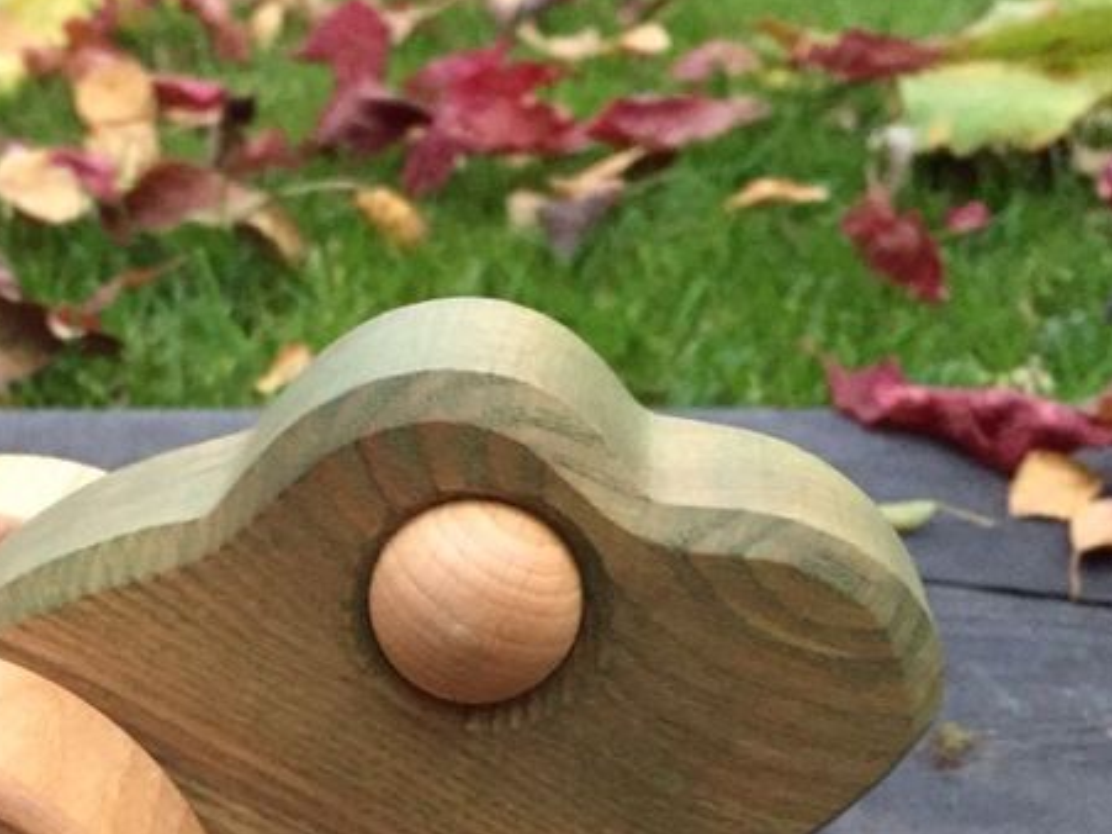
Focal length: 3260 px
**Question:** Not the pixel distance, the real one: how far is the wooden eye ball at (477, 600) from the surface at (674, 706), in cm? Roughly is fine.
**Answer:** 3 cm or so.

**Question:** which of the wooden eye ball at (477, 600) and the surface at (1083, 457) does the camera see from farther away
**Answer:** The surface at (1083, 457), by depth.

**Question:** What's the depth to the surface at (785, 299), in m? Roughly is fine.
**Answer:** Close to 0.75 m.

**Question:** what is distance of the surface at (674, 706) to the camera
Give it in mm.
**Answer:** Somewhere near 386 mm.

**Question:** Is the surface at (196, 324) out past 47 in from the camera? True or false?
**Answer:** false

